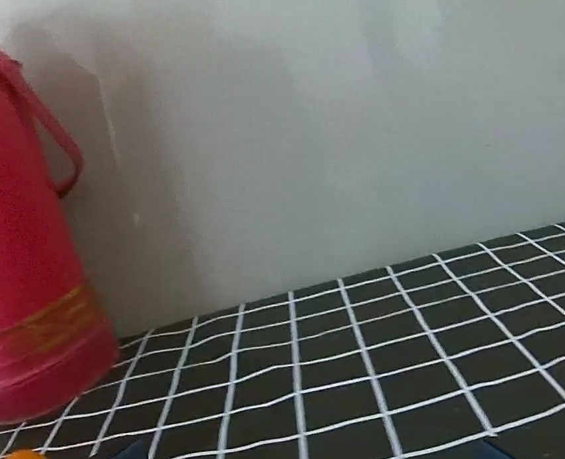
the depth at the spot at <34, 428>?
12.6 inches.
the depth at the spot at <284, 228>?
18.1 inches.
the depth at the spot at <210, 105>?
17.4 inches.
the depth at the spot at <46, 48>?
16.8 inches.
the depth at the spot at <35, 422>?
13.0 inches.
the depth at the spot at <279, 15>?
16.8 inches.
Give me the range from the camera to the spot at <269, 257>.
18.3 inches.
